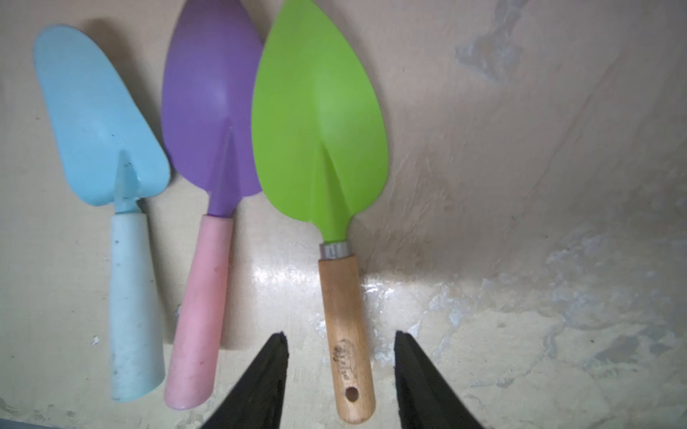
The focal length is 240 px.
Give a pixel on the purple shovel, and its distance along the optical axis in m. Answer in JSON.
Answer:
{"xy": [212, 100], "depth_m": 0.139}

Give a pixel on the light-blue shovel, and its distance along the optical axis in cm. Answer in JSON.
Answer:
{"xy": [97, 118], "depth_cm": 14.8}

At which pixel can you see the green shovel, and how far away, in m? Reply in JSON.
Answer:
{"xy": [319, 122], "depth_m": 0.134}

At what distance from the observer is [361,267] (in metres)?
0.150

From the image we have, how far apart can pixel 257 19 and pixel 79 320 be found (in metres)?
0.245

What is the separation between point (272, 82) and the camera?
0.128 meters

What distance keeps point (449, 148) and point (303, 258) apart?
10.6cm

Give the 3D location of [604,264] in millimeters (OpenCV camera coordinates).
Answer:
(146, 27, 132)

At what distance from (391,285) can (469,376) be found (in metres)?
0.075

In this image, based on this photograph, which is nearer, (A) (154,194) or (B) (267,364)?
(B) (267,364)

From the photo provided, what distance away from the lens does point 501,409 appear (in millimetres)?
155

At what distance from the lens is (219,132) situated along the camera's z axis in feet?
0.472

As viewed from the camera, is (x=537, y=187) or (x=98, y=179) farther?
(x=98, y=179)

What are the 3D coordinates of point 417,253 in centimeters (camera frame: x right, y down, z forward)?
(4.7, 2.3, 14.5)

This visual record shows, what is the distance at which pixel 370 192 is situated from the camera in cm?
14.0

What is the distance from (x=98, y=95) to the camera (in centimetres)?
14.2

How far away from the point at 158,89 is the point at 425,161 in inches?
6.58

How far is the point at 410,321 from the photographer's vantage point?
0.152m

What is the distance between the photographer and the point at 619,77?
4.63 inches

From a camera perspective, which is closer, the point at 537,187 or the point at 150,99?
the point at 537,187
